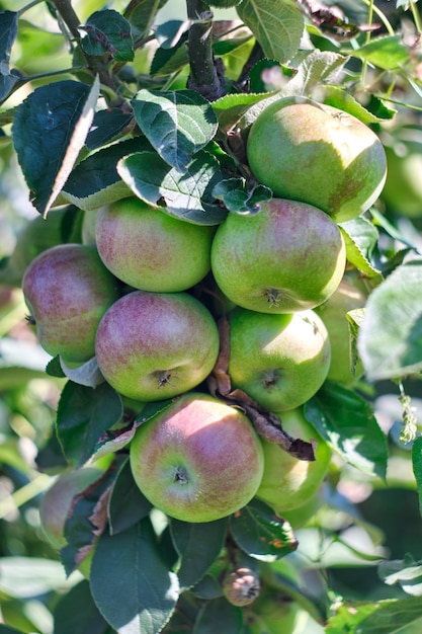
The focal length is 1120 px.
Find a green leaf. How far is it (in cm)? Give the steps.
Position in the image: (52, 136)
Endpoints: (33, 205), (69, 80)
Size in the image = √((69 - 33)² + (205 - 80)²) = 130 px
Real size ≈ 6.5 cm
Depth = focal length · real size / size in the image = 1120 · 6.5 / 130 = 56.0 cm
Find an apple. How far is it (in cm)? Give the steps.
Position in the image: (317, 156)
Endpoints: (252, 124), (382, 188)
Size in the image = √((382 - 252)² + (188 - 124)²) = 145 px
Real size ≈ 7.3 cm
Depth = focal length · real size / size in the image = 1120 · 7.3 / 145 = 56.4 cm
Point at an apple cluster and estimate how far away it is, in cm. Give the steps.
Position in the image: (181, 327)
Endpoints: (139, 485), (315, 105)
Size in the image = √((315 - 139)² + (485 - 105)²) = 419 px
Real size ≈ 22.0 cm
Depth = focal length · real size / size in the image = 1120 · 22.0 / 419 = 58.8 cm
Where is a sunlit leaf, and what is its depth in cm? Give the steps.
Position in the image: (175, 124)
Endpoints: (138, 92), (203, 147)
Size in the image = √((203 - 138)² + (147 - 92)²) = 85 px
Real size ≈ 4.3 cm
Depth = focal length · real size / size in the image = 1120 · 4.3 / 85 = 56.7 cm
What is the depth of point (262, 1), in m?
0.598
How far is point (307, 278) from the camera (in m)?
0.556
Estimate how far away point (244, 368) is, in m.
0.611
